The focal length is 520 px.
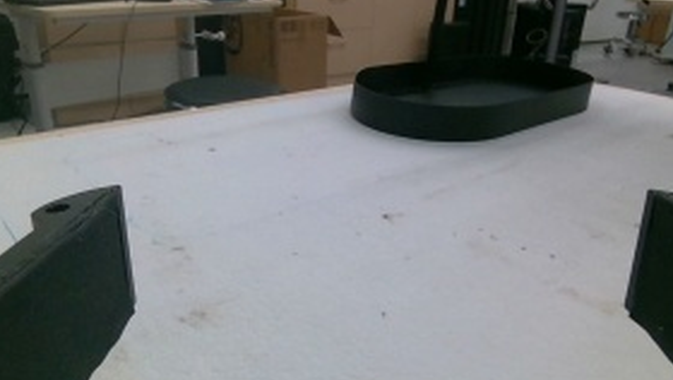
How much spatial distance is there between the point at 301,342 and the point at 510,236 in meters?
0.141

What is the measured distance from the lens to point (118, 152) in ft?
1.221

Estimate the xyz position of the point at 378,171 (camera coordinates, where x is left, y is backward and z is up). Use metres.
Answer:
(-0.029, -0.360, 0.013)

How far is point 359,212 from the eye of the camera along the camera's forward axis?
0.992 ft

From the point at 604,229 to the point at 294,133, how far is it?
0.781ft

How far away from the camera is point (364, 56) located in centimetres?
306.3

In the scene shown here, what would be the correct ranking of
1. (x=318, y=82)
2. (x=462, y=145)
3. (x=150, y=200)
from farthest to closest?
(x=318, y=82) → (x=462, y=145) → (x=150, y=200)

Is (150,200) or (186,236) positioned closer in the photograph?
(186,236)

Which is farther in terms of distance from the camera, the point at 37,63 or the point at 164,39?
the point at 164,39

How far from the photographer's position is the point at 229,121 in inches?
17.80

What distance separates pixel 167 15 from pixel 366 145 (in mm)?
1218

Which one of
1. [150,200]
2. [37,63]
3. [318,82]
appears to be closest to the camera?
[150,200]

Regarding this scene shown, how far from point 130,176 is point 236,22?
226.3 cm

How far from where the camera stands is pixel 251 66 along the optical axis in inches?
97.69

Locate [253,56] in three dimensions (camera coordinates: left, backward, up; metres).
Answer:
(0.393, -2.448, 0.631)

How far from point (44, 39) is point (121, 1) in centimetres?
44.0

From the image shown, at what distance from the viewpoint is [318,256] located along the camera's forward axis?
25.6cm

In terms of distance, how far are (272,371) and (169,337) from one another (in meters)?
0.044

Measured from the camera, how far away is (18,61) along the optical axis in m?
1.864

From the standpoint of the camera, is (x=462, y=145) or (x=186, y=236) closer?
(x=186, y=236)

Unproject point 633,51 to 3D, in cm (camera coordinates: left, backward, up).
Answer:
(-252.8, -444.6, 118.0)

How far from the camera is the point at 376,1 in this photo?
117.17 inches

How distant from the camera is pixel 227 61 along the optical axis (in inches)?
102.48
